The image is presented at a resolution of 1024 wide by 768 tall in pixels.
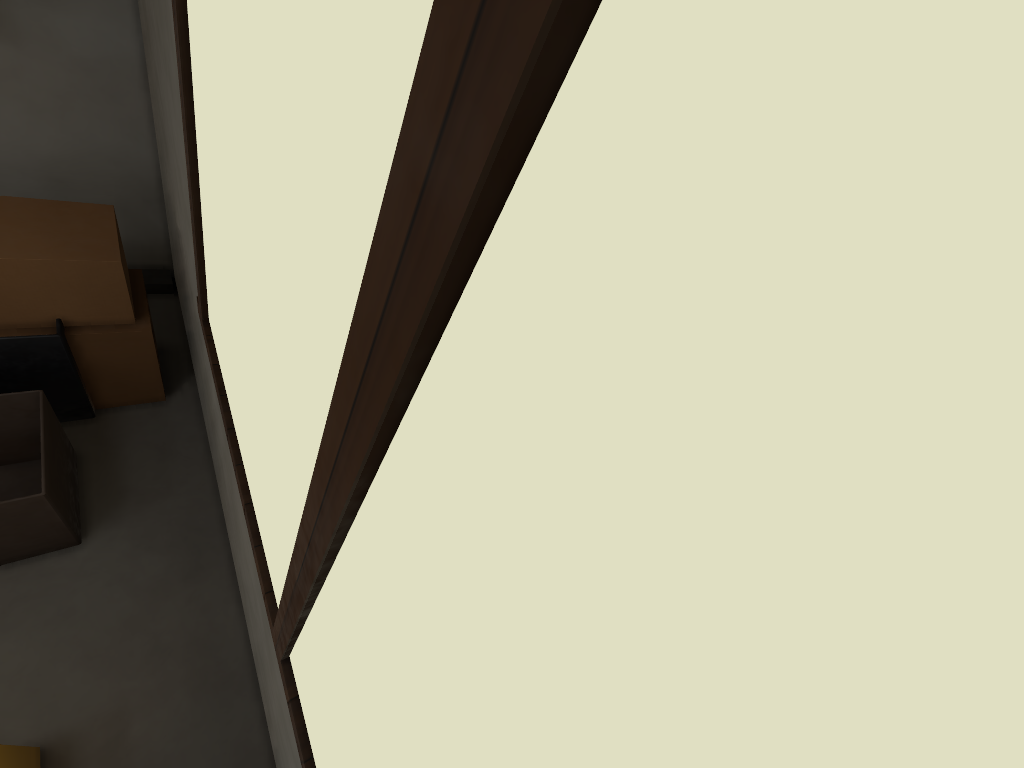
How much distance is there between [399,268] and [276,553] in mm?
768

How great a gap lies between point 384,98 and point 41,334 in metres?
2.350

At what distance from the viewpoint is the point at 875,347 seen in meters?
0.080

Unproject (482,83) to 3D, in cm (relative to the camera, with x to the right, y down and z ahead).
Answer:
(-0.9, -9.3, 13.4)

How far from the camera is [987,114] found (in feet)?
0.217

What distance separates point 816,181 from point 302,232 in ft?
1.230

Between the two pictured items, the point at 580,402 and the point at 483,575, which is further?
the point at 483,575

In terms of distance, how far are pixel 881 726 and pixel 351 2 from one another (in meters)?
0.348

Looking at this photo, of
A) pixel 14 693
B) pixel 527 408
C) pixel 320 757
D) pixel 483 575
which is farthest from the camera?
pixel 14 693

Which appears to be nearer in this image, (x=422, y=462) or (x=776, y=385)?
(x=776, y=385)

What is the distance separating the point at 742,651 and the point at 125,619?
2.449m

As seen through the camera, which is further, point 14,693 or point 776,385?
point 14,693

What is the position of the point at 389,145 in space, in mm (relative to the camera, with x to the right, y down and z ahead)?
(-62, -121, 220)

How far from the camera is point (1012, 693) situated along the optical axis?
0.238 ft

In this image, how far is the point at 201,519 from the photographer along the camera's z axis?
80.63 inches

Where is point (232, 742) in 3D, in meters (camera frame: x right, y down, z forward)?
(-1.073, 1.376, 1.659)

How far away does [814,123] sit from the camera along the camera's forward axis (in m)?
0.083

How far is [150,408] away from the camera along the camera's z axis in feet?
7.356

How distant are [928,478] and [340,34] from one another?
32.5 centimetres

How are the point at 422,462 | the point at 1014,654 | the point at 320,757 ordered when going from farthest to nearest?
the point at 320,757, the point at 422,462, the point at 1014,654

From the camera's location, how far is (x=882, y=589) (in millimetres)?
85

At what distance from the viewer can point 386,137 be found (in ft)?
0.725

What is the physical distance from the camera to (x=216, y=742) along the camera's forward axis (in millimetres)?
1641
